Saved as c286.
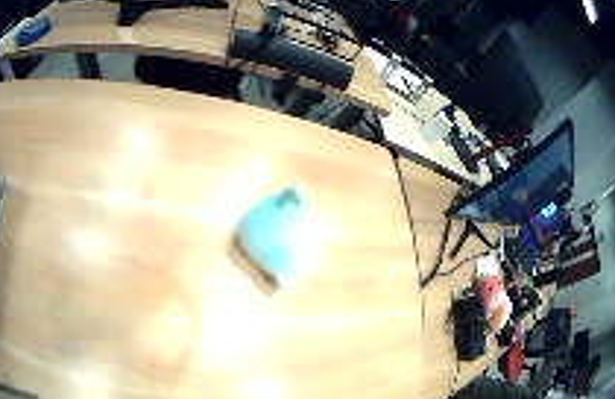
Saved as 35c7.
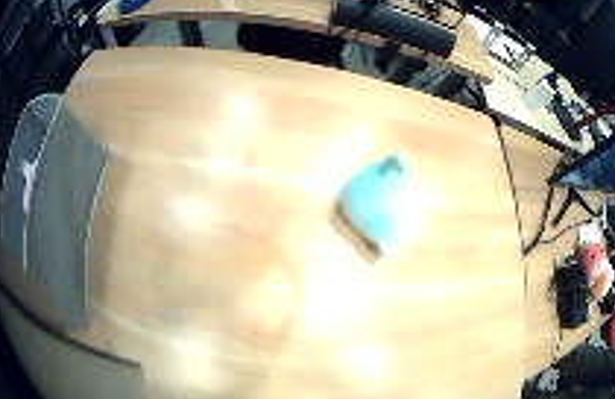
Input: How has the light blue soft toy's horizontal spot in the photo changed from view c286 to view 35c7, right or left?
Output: Right.
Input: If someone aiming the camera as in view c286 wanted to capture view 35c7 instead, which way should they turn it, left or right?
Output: Left.
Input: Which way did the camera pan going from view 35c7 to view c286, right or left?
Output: Right.
